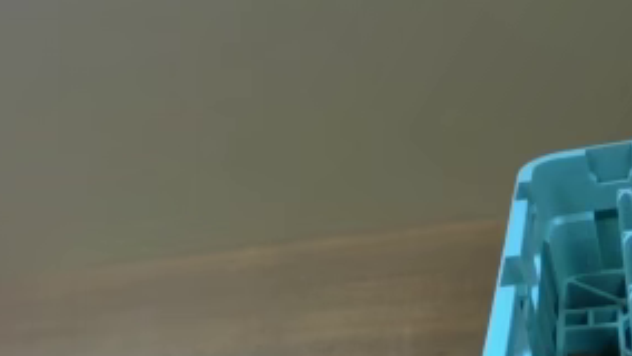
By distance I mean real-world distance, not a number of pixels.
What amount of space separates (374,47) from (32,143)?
0.372 meters

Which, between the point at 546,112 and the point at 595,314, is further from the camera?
the point at 546,112

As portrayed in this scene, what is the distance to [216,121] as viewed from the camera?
27.18 inches

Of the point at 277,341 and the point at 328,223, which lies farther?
the point at 328,223

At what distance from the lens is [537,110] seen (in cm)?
58.0

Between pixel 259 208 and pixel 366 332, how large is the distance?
23.4 cm

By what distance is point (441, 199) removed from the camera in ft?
2.098

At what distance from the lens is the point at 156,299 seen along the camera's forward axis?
0.679 meters

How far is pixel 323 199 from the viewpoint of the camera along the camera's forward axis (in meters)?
0.682

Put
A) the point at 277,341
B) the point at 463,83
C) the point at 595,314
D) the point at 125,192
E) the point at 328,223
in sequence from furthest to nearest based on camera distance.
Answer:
1. the point at 125,192
2. the point at 328,223
3. the point at 463,83
4. the point at 277,341
5. the point at 595,314

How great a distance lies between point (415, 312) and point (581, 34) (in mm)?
251

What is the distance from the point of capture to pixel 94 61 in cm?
71.1

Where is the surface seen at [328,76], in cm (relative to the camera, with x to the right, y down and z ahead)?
(1.4, -8.5, 63.5)

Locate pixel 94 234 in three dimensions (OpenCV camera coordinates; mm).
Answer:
(-225, 61, 794)

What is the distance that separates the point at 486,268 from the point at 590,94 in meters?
0.164

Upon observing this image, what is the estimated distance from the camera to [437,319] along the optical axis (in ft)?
1.628

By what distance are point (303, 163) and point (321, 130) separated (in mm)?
39

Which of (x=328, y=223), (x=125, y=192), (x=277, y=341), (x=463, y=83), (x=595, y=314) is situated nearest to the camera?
(x=595, y=314)

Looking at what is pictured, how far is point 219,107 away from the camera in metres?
0.685

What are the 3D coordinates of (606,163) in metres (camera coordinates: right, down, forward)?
(0.180, -0.010, 0.428)

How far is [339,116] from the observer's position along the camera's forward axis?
64.5 centimetres
